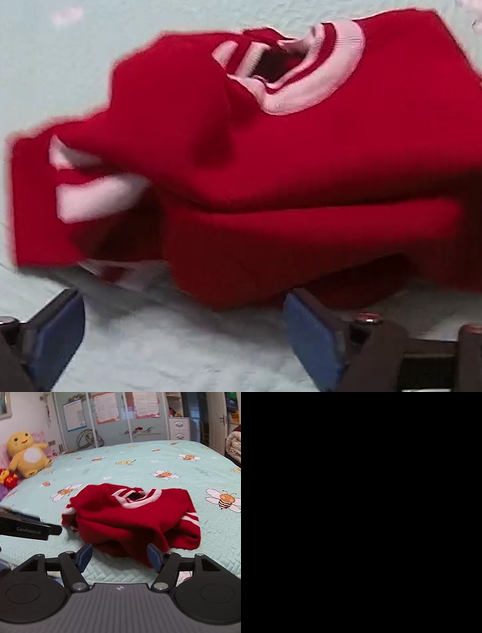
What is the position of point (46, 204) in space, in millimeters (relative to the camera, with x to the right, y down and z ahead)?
(-132, 7, 320)

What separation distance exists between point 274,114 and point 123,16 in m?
0.301

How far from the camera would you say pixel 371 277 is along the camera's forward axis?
0.277m

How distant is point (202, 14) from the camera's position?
0.530m

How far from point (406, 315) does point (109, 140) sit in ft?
0.648

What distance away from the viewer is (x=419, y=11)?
16.13 inches

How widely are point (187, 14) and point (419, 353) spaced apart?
51.0 cm

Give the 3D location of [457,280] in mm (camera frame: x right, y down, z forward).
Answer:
(126, 49, 264)

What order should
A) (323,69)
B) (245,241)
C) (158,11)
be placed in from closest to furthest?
1. (245,241)
2. (323,69)
3. (158,11)

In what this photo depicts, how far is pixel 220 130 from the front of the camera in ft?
0.852

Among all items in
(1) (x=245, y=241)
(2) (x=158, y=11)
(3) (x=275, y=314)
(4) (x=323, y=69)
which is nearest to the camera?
(1) (x=245, y=241)

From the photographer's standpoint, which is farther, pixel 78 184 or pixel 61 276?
pixel 61 276

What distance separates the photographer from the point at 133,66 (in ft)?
0.852

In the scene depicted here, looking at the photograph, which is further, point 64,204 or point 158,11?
point 158,11

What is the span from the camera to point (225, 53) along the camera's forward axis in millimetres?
369

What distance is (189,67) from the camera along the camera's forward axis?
25.9 cm

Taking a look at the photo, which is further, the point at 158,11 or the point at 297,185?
the point at 158,11

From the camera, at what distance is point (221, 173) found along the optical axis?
252 millimetres

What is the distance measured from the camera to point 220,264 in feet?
0.830

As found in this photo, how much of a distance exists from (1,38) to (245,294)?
18.98 inches

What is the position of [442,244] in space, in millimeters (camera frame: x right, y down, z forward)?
(103, 25, 236)

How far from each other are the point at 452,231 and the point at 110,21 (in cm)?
45.9

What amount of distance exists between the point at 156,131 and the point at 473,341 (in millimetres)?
187
